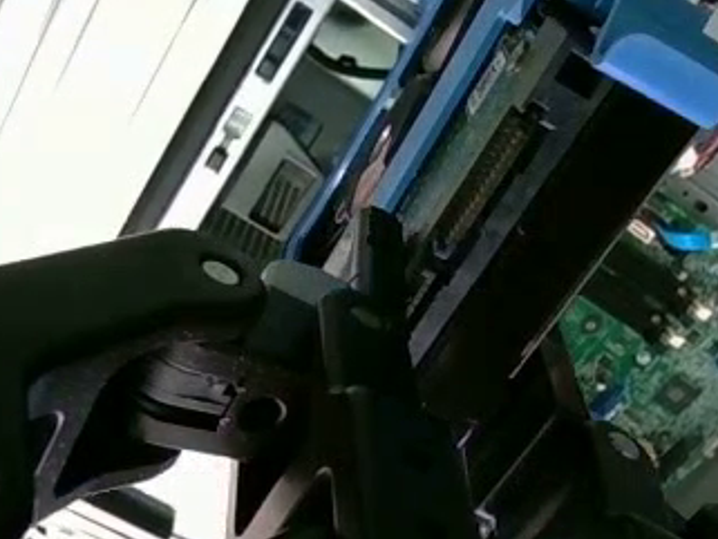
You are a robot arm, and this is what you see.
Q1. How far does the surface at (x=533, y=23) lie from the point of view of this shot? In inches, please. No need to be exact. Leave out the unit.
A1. 6

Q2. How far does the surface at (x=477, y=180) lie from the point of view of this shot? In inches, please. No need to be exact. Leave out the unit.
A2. 6

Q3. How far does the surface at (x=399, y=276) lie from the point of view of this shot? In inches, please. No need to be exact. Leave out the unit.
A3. 5

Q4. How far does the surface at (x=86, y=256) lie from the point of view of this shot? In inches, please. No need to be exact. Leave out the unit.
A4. 4

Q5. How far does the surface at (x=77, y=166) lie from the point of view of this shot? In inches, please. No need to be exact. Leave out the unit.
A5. 19

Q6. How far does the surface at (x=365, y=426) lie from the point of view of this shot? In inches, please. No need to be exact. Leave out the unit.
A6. 4

